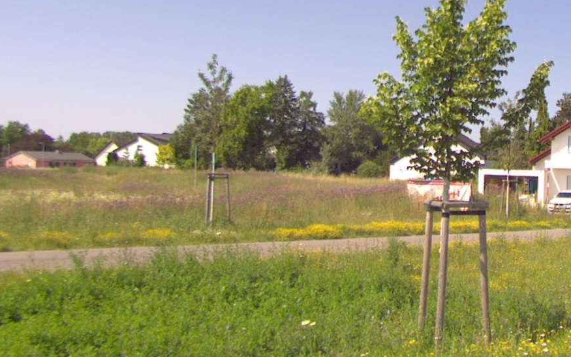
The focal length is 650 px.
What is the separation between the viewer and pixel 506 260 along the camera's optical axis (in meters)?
14.5

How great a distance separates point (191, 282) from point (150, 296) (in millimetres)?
992

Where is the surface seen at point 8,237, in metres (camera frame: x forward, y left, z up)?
(16.29, 6.23, -1.32)

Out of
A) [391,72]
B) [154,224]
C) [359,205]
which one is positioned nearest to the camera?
[391,72]

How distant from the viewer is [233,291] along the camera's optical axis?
997cm

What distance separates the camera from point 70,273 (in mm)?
9953

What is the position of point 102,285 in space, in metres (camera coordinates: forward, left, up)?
(10.17, 2.62, -1.52)

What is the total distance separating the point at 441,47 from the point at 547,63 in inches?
44.7

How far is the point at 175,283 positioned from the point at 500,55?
20.1 ft

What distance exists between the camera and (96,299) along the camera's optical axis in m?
9.26

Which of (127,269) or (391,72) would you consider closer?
(391,72)

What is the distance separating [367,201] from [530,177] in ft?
101

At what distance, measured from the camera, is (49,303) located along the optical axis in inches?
353

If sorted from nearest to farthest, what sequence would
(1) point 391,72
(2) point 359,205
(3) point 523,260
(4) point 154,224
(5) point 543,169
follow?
(1) point 391,72 → (3) point 523,260 → (4) point 154,224 → (2) point 359,205 → (5) point 543,169

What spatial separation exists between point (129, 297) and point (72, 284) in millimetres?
899

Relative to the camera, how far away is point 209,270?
1111 centimetres

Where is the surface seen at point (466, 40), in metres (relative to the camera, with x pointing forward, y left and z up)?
(6.36, -1.84, 1.35)

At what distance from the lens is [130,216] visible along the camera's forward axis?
19903 mm

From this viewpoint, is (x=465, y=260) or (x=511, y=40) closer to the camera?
(x=511, y=40)

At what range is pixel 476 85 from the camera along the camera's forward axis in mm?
6944

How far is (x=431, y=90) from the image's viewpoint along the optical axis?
638cm

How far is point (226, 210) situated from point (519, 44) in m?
18.4

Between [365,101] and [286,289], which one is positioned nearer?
[365,101]
